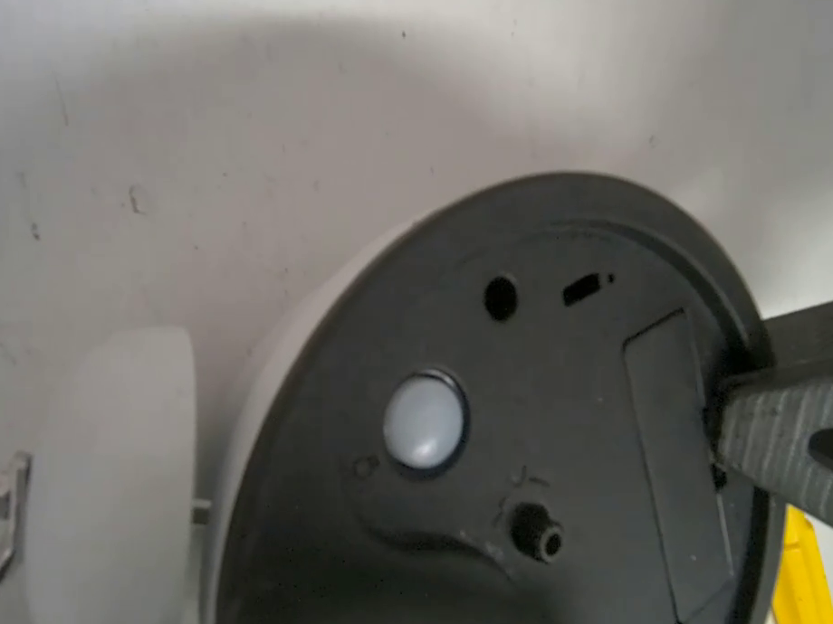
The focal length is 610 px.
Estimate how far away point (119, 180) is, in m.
0.113
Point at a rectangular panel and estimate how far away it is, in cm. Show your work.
Location: (675, 464)
Edges: (654, 325), (708, 603)
Apparent size = √((708 − 654)² + (603 − 325)²) = 283 px
Actual size ≈ 5.7 cm
Depth = focal length × actual size ÷ apparent size = 610 × 5.7 ÷ 283 = 12.3 cm
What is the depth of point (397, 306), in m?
0.090
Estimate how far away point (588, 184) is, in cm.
10.2
